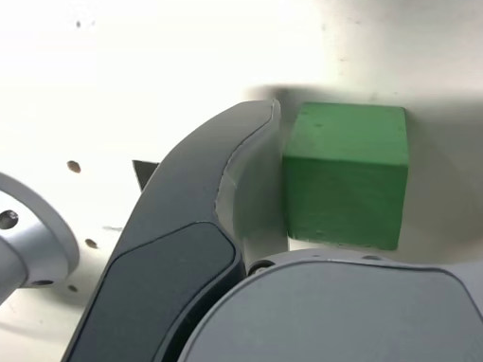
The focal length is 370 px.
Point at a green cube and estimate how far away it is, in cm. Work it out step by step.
Location: (345, 174)
Endpoints: (283, 171), (407, 179)
Apparent span = sqrt((407 - 283)^2 + (179 - 171)^2) = 124 px
Physical span: about 3.9 cm
Distance from the camera = focal length * physical span / apparent span = 370 * 3.9 / 124 = 11.6 cm
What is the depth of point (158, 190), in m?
0.084
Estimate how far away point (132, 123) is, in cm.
18.2
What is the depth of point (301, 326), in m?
0.052
